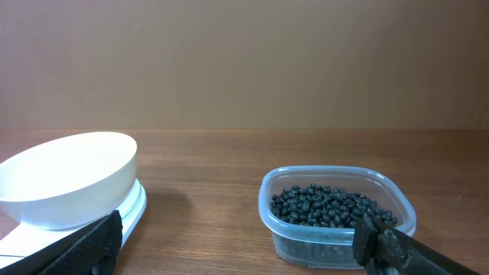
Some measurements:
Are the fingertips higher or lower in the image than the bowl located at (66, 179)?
Lower.
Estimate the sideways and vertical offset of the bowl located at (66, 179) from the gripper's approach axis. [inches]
left 10.5 / down 5.6
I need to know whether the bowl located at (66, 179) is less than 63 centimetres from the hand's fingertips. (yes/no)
Yes.
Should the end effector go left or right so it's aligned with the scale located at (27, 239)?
left
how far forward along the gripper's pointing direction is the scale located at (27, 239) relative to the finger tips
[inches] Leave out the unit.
5.9
